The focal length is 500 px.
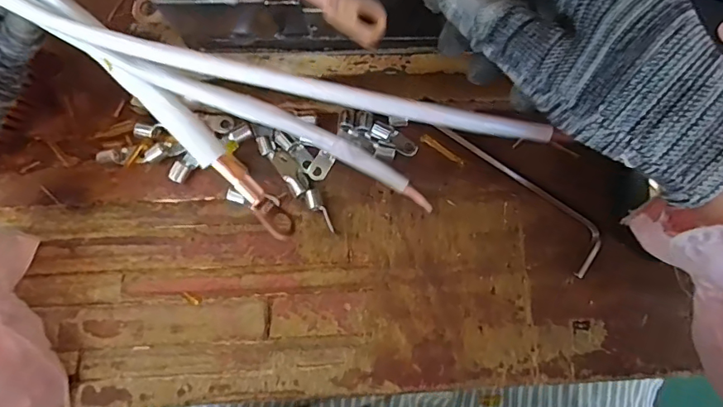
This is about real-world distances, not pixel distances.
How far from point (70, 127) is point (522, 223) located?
307 millimetres

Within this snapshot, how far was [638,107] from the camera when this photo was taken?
152 mm

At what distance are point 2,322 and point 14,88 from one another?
0.13 meters

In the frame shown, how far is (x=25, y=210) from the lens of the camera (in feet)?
1.13

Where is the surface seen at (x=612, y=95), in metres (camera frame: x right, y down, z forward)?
(0.081, -0.035, 0.155)

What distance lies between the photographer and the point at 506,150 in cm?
32.5

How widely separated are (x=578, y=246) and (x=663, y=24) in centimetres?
18.2

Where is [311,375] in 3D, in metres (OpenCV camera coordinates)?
(-0.030, 0.105, 0.310)

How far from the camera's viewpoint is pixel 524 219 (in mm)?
314

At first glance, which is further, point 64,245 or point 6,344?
point 64,245

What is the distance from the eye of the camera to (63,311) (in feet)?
1.08

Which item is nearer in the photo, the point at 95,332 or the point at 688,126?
the point at 688,126

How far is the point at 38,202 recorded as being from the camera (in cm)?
34.7

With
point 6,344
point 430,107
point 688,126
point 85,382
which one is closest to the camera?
point 688,126

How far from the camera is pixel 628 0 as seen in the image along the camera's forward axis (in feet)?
0.49

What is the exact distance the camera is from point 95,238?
1.104ft

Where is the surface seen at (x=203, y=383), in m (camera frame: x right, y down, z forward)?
(-0.096, 0.110, 0.314)

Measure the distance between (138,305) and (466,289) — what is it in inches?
8.16

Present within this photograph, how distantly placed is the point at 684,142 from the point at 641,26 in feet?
0.13

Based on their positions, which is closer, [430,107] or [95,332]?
[430,107]

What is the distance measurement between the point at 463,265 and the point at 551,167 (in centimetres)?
8.6

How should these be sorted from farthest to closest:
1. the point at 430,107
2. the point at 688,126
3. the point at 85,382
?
the point at 85,382 > the point at 430,107 > the point at 688,126

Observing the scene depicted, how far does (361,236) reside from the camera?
323 millimetres
